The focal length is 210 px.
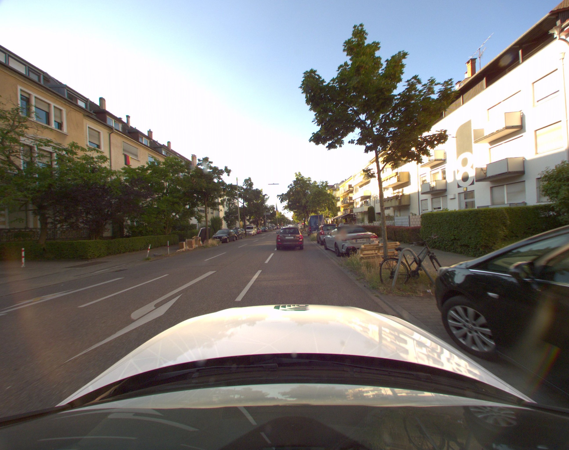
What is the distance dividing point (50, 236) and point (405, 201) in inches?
1272

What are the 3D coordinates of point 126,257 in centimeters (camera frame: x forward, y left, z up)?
(1338, 1020, -209)

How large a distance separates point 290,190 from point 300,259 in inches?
1114

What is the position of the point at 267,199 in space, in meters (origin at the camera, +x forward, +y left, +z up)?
(50.84, 4.89, 5.67)

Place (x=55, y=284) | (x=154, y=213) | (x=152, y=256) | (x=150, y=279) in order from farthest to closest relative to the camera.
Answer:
(x=154, y=213) > (x=152, y=256) > (x=55, y=284) > (x=150, y=279)

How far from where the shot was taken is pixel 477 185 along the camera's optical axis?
16.4 meters

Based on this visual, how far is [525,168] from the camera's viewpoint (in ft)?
42.4

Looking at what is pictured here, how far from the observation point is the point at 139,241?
15502mm

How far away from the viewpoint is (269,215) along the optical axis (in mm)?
62254

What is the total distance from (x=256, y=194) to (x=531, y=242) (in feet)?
120

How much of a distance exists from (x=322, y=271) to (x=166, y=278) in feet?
16.7

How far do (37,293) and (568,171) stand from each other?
19.6 metres

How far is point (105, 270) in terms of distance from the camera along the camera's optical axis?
9585 millimetres

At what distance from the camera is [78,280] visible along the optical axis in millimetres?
7769

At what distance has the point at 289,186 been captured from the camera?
40.4 metres

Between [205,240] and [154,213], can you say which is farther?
[205,240]

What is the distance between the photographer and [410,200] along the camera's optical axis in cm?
2559

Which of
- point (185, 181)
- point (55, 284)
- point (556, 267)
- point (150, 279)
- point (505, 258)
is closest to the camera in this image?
point (556, 267)

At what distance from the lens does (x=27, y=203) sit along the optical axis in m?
11.7

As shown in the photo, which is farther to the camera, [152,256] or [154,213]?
[154,213]

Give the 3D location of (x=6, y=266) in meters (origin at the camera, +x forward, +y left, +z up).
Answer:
(10.68, 14.15, -2.13)

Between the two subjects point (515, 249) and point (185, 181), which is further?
point (185, 181)

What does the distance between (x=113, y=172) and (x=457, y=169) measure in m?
26.0
